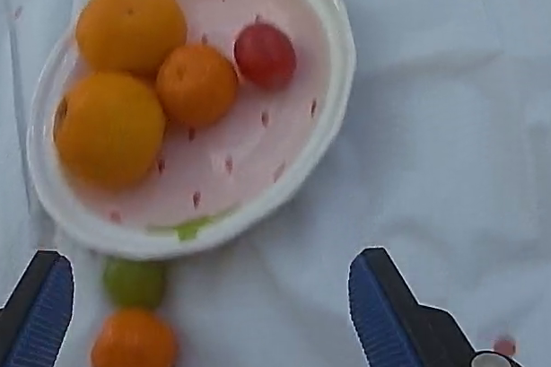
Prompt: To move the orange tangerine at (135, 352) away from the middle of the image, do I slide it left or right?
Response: Left

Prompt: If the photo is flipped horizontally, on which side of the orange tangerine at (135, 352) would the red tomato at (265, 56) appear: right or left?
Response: Left

